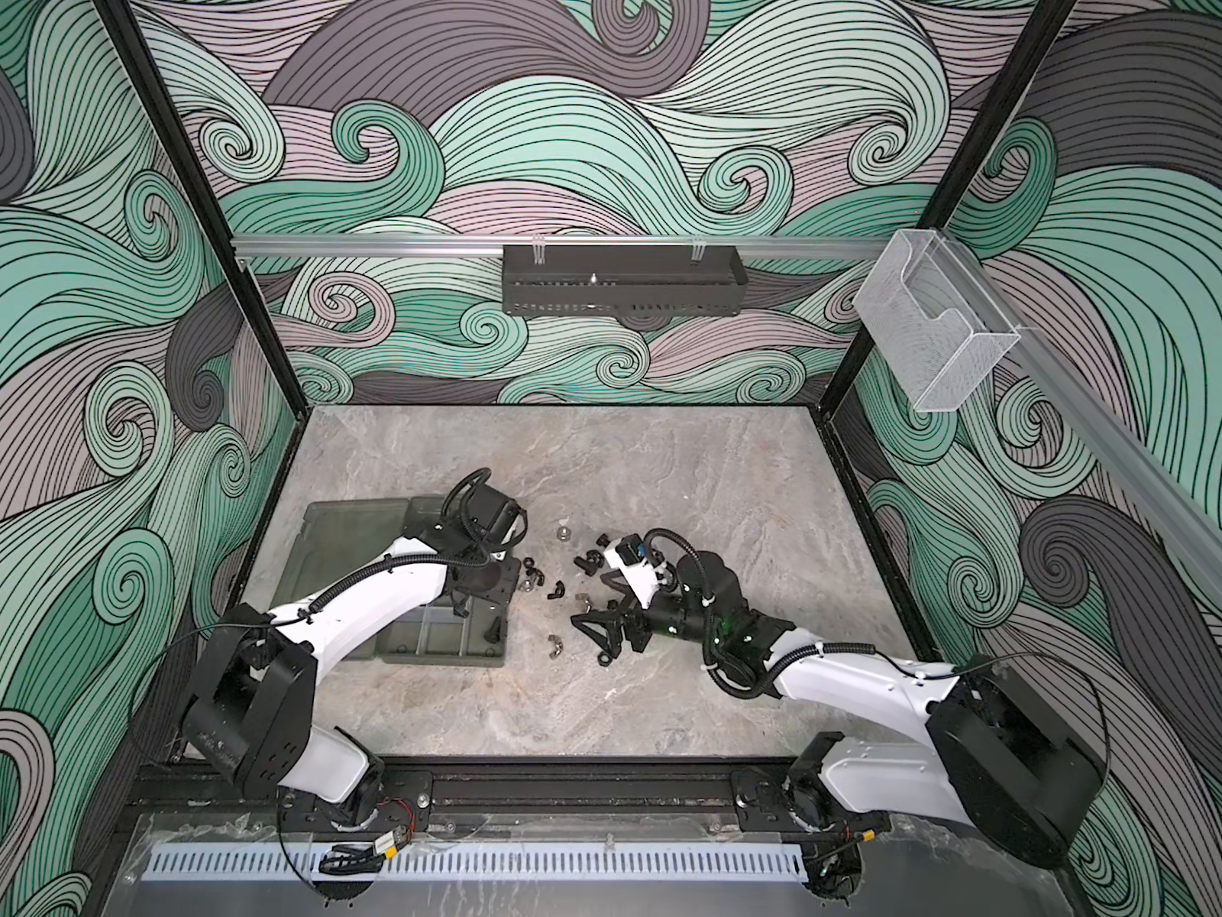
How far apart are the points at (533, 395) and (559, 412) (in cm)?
7.2
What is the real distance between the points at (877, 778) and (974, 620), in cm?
46.2
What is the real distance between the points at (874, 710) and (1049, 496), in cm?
47.3
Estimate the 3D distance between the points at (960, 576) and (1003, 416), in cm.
26.7
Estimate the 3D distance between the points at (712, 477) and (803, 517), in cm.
18.0
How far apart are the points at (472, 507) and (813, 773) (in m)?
0.51
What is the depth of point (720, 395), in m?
1.26
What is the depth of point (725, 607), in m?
0.64
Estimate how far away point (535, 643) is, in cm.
89.8
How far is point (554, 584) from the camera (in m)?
0.96
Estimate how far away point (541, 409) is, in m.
1.24
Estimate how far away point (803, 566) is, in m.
0.99
